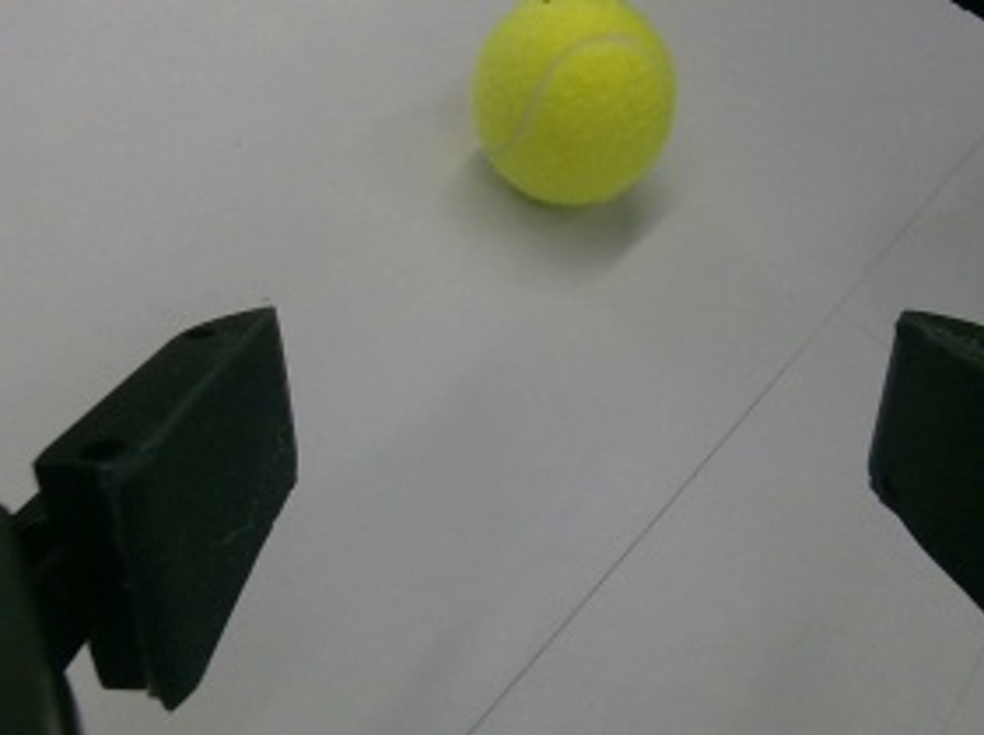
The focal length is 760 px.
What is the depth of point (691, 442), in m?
0.229
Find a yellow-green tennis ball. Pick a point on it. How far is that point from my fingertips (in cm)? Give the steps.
Where the fingertips would meet: pixel (569, 387), depth ≈ 10.8 cm
Yellow-green tennis ball: pixel (576, 78), depth ≈ 22.2 cm
Ahead = object depth − fingertip depth = 22.2 − 10.8 = 11.4 cm
Right of the fingertips ≈ 0.7 cm
Down from the fingertips ≈ -9.5 cm
Straight-line distance = √(ahead² + right² + down²) = √(11.4² + 0.7² + (-9.5)²) = 14.9 cm
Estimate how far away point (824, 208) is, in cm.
29.7
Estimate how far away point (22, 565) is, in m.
0.065
